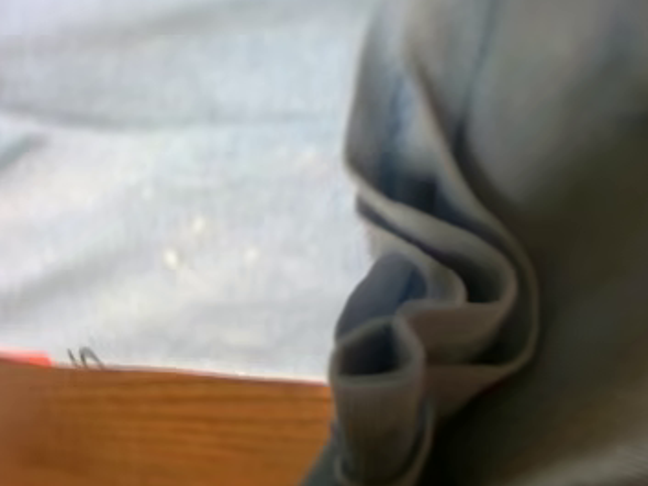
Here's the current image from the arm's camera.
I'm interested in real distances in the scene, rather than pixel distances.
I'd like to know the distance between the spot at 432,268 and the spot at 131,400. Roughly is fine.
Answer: In the real scene, the spot at 432,268 and the spot at 131,400 are separated by 0.16m, point to point.
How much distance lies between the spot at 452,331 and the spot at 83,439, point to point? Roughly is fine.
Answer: The spot at 83,439 lies at a distance from the spot at 452,331 of about 0.21m.
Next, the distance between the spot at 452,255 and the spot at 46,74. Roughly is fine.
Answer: The Euclidean distance from the spot at 452,255 to the spot at 46,74 measures 0.13m.
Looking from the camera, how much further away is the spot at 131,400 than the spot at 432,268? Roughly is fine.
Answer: How much farther the spot at 131,400 is than the spot at 432,268 from the camera: 0.10m.
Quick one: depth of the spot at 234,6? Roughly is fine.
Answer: The spot at 234,6 sits 0.15m from the camera.
